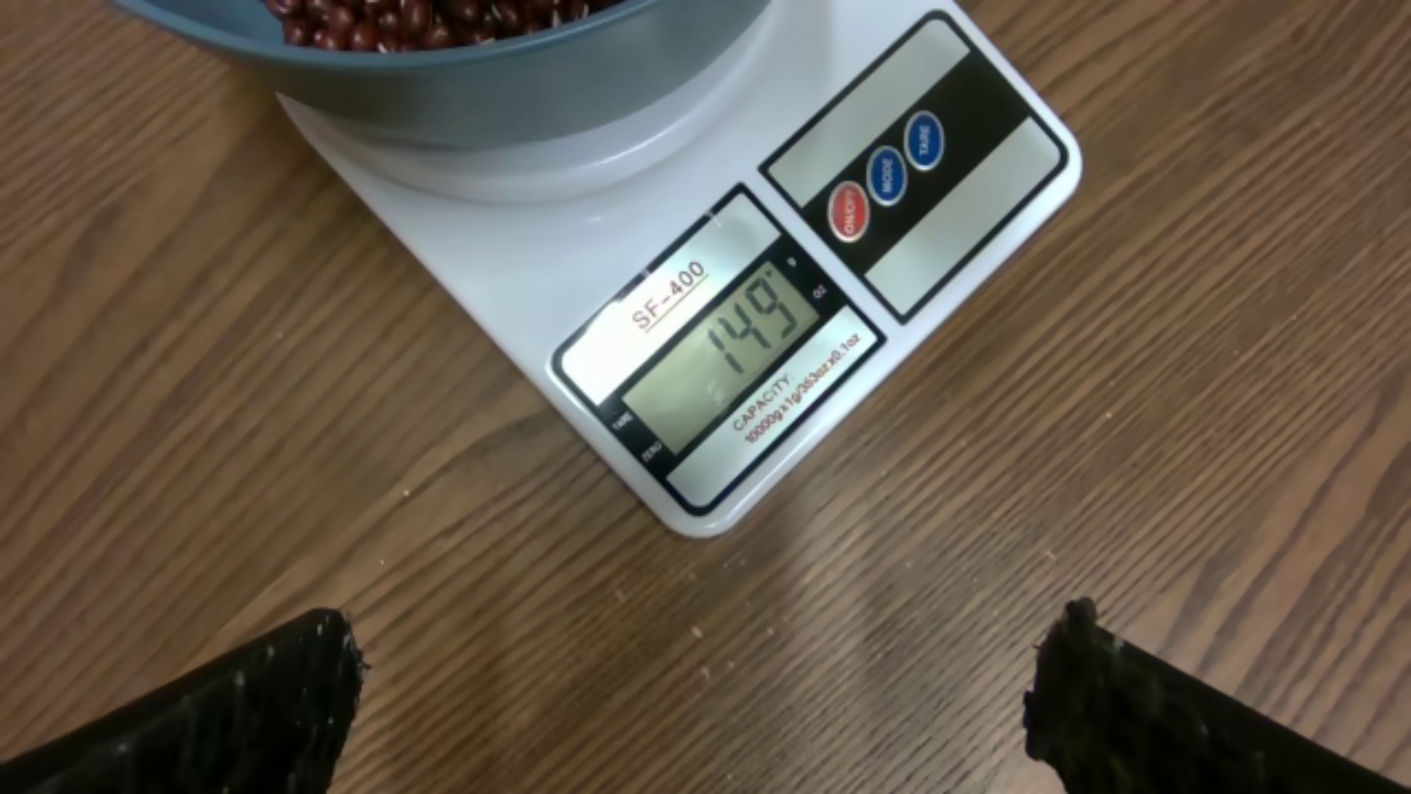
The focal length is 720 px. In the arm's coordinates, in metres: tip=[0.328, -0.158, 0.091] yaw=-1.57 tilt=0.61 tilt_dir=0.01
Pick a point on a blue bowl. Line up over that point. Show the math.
Blue bowl: at (541, 87)
Where the gripper would land: (707, 581)
Error right in the picture: about -0.027 m
Error up in the picture: about 0.089 m
Picture right, in the arm's axes = (cos(yaw), sin(yaw)) = (cos(-1.57), sin(-1.57)) = (0.001, -1.000)
Picture up, in the arm's axes = (-sin(yaw), cos(yaw)) = (1.000, 0.001)
Move = error right * picture right + error up * picture up = -0.027 * (0.001, -1.000) + 0.089 * (1.000, 0.001) = (0.089, 0.027) m
Goal = tip + move = (0.328, -0.158) + (0.089, 0.027) = (0.417, -0.131) m
Length of the move = sqrt(0.089^2 + 0.027^2) = 0.093 m
Lined up already (within 0.02 m)? 0.093 >= 0.02, so no
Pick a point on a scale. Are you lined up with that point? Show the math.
Scale: at (708, 256)
Where the gripper would land: (707, 581)
Error right in the picture: about 0.000 m
Error up in the picture: about 0.082 m
Picture right, in the arm's axes = (cos(yaw), sin(yaw)) = (cos(-1.57), sin(-1.57)) = (0.001, -1.000)
Picture up, in the arm's axes = (-sin(yaw), cos(yaw)) = (1.000, 0.001)
Move = error right * picture right + error up * picture up = 0.000 * (0.001, -1.000) + 0.082 * (1.000, 0.001) = (0.082, 0.000) m
Goal = tip + move = (0.328, -0.158) + (0.082, 0.000) = (0.410, -0.158) m
Length of the move = sqrt(0.082^2 + 0.000^2) = 0.082 m
Lined up (within 0.02 m)? 0.082 >= 0.02, so no
